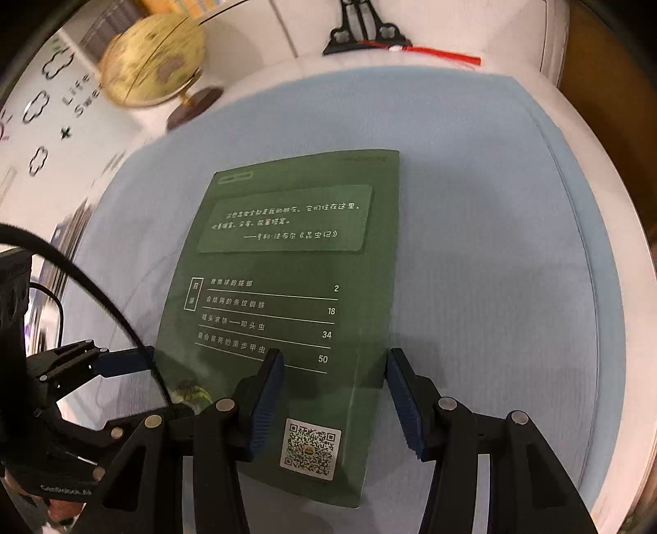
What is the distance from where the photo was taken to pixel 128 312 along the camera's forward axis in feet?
0.645

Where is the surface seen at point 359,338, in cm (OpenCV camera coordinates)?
(1.5, 2.5, 12.7)

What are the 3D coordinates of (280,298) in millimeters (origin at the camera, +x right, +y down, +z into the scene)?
(-29, 6, 144)

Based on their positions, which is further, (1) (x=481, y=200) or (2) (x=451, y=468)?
(1) (x=481, y=200)

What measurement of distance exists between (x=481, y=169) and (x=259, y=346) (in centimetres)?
19.2

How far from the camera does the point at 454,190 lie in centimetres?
14.7

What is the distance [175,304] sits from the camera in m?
0.166

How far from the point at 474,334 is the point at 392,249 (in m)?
0.066

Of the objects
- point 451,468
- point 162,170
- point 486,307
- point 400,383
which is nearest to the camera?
point 451,468

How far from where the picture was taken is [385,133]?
0.180 meters

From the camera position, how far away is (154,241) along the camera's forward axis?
0.708ft

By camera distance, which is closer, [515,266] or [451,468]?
[451,468]

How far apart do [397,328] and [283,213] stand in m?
0.105

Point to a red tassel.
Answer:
(439, 54)

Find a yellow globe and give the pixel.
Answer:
(151, 61)

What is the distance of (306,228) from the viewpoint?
157mm

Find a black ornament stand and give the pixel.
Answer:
(365, 29)

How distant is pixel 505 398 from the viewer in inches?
4.00

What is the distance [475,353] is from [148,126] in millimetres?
826

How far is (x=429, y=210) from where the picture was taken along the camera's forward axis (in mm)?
147
